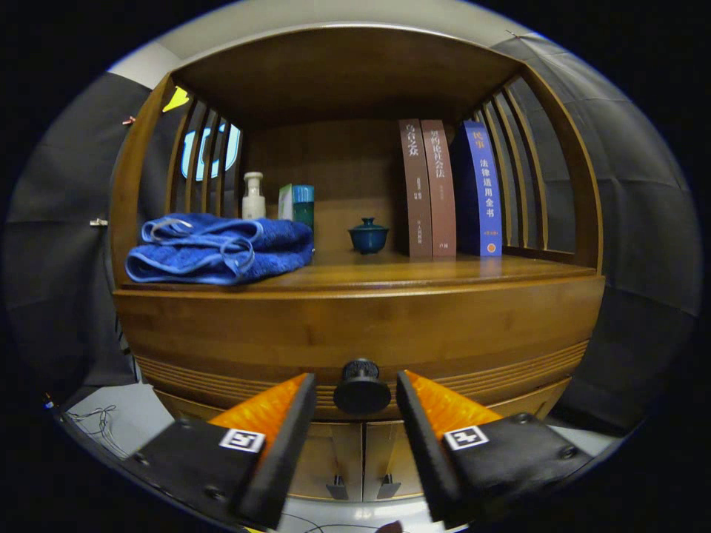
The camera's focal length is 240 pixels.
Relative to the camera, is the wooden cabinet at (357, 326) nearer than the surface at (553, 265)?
Yes.
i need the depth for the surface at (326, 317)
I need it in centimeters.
Approximately 15.8 centimeters.
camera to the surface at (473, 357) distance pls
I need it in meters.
Approximately 0.158 meters.
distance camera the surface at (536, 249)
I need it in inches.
Approximately 11.1 inches.
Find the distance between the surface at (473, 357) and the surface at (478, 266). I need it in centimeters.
Approximately 11.0 centimeters.
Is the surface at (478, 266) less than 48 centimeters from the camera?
Yes.
